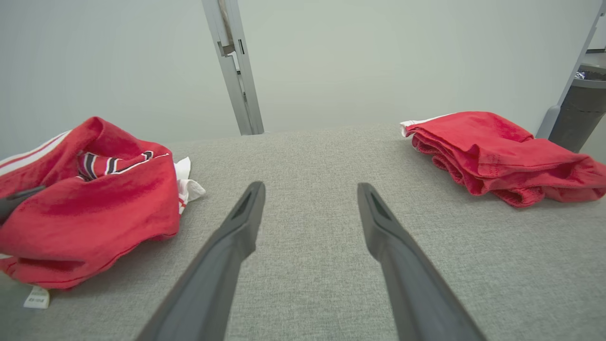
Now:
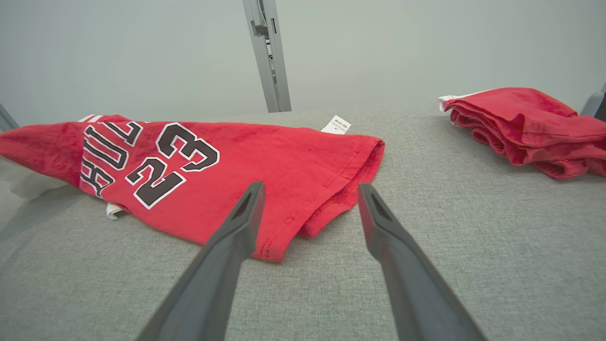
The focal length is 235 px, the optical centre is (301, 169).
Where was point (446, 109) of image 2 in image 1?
[407, 134]
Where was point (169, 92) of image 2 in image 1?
[134, 113]
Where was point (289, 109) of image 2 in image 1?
[261, 130]
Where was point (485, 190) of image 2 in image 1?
[444, 222]
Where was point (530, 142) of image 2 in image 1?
[486, 173]
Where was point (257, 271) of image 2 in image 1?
hidden
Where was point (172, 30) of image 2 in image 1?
[135, 50]
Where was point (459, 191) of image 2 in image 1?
[419, 225]
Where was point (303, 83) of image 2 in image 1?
[274, 102]
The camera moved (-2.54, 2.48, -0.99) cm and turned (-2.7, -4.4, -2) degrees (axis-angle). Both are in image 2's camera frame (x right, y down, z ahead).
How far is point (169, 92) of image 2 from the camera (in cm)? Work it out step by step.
Match in image 1: (134, 113)
Lens distortion: small
Corrected for the turn = (134, 113) rotated by (2.7, 4.4, 2) degrees = (160, 99)
Parallax in x = 160 - 169 = -9 px, too small to triangulate
Depth ≈ 73.0 cm
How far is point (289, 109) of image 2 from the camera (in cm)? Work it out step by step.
Match in image 1: (261, 130)
Lens distortion: small
Corrected for the turn = (261, 130) rotated by (2.7, 4.4, 2) degrees = (281, 118)
Parallax in y = 118 - 109 = 9 px, too small to triangulate
Depth ≈ 74.4 cm
